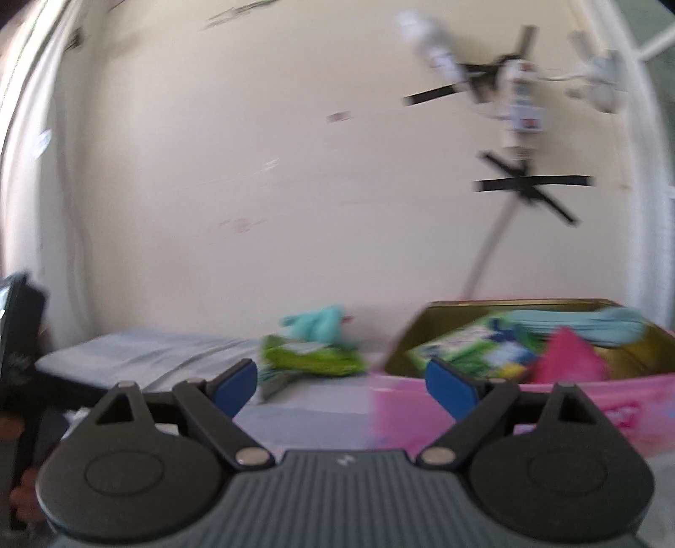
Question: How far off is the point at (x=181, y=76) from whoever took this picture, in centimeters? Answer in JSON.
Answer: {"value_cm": 51.6}

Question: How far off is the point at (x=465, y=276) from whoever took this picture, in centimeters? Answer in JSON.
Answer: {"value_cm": 49.5}

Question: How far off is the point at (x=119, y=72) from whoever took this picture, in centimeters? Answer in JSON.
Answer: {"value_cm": 54.0}

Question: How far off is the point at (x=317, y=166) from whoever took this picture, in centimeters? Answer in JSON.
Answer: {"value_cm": 50.7}

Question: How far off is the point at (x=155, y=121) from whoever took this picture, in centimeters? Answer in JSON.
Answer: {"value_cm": 54.9}

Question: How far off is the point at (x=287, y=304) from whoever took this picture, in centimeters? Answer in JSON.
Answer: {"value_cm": 56.2}

